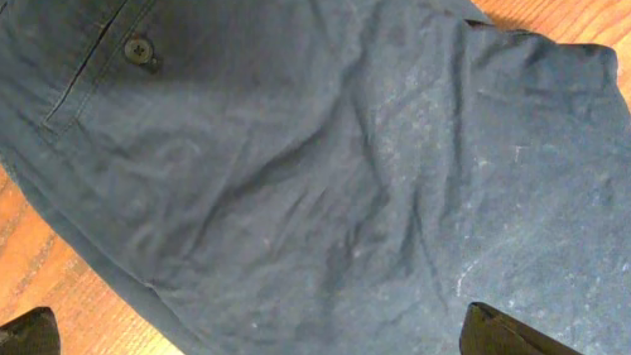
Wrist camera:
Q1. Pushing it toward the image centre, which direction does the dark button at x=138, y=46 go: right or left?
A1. right

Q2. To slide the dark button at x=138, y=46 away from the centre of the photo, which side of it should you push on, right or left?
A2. right

